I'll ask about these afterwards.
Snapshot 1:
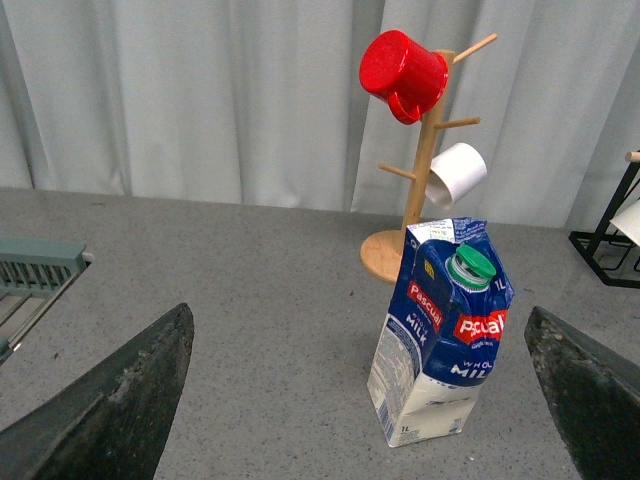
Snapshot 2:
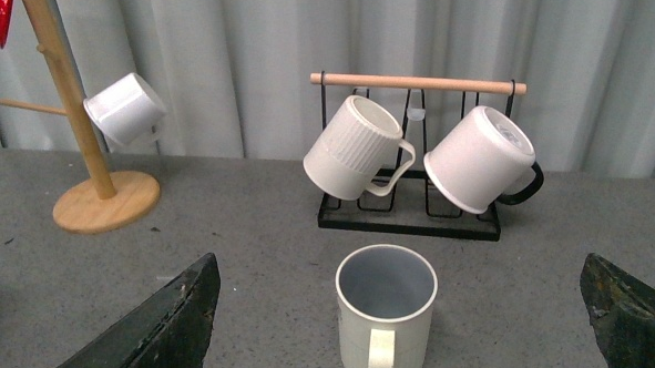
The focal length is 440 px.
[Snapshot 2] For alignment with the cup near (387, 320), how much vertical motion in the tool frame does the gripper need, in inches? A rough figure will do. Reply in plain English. In the wrist view, the vertical jog that puts the tool tip in line with the cup near (387, 320) is 7 inches down.
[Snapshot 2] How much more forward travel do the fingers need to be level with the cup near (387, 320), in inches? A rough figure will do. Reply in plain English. Looking down the gripper's axis, the fingertips are behind the cup near (387, 320) by 6 inches.
